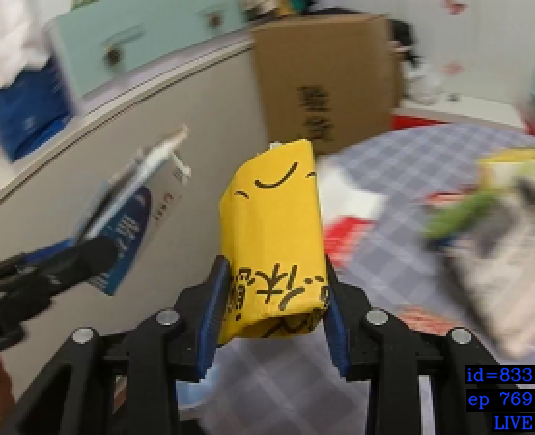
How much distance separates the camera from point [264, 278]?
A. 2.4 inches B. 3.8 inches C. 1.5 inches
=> B. 3.8 inches
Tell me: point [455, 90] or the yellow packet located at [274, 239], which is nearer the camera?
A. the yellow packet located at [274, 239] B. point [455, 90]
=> A. the yellow packet located at [274, 239]
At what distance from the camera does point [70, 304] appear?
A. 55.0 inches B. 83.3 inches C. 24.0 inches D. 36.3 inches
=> C. 24.0 inches
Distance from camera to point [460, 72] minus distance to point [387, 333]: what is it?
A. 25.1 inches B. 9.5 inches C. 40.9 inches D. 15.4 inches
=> C. 40.9 inches
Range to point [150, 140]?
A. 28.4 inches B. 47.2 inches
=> A. 28.4 inches
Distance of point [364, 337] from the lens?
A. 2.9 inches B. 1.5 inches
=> A. 2.9 inches
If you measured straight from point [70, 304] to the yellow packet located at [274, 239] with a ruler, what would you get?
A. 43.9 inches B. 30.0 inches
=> B. 30.0 inches
